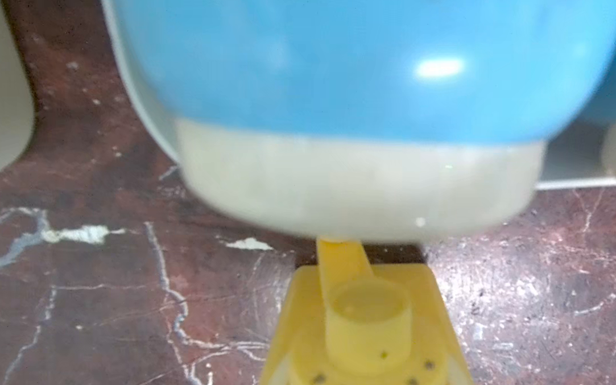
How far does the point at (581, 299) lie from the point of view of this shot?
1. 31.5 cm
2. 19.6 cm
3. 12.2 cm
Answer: 3.
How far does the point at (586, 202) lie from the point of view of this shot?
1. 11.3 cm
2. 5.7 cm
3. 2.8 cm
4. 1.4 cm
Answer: 1.
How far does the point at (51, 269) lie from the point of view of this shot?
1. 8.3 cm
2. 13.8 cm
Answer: 2.
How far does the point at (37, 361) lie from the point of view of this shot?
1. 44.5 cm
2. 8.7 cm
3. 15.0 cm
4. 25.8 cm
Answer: 3.
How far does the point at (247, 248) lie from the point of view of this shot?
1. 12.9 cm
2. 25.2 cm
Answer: 1.
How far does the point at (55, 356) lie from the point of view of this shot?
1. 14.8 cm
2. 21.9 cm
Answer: 1.
